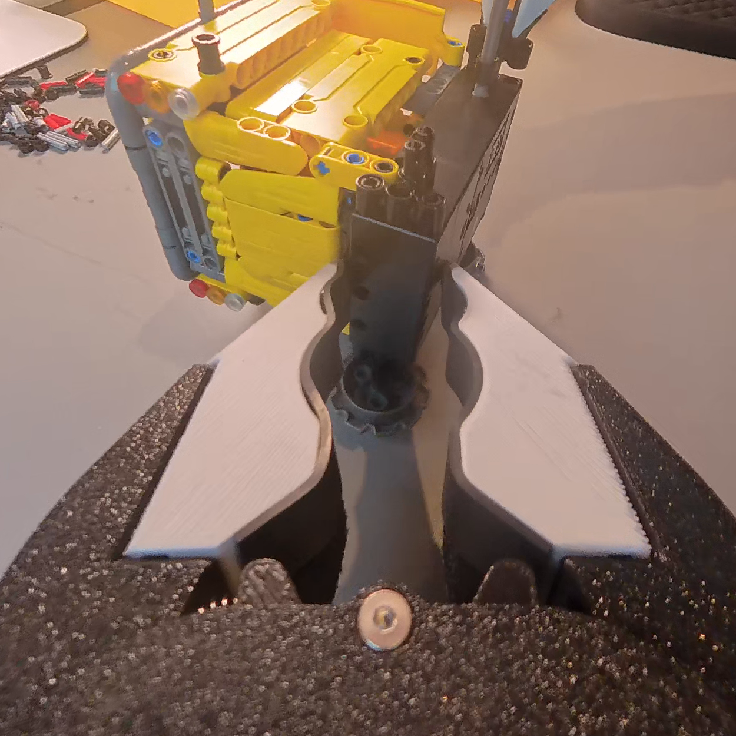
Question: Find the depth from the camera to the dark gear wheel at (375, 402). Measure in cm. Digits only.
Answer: 15.6

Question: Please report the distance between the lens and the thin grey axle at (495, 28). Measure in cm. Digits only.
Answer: 14.5

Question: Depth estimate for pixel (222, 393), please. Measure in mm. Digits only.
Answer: 91

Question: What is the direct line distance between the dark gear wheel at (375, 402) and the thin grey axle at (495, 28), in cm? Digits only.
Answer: 13.1

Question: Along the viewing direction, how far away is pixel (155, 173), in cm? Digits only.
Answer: 14.6

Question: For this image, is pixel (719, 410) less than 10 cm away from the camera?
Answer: no

